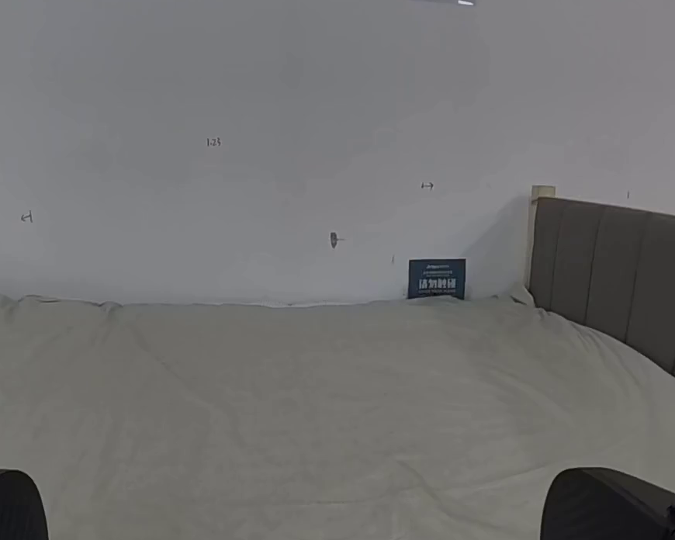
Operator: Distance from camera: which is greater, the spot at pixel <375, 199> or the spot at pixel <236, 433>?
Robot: spot at pixel <375, 199>
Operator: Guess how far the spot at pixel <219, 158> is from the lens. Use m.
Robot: 1.181
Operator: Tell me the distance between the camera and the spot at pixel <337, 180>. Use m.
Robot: 1.220
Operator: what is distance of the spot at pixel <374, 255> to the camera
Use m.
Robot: 1.271
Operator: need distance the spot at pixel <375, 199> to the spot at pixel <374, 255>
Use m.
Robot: 0.163
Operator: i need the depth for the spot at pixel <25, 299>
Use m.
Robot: 1.101
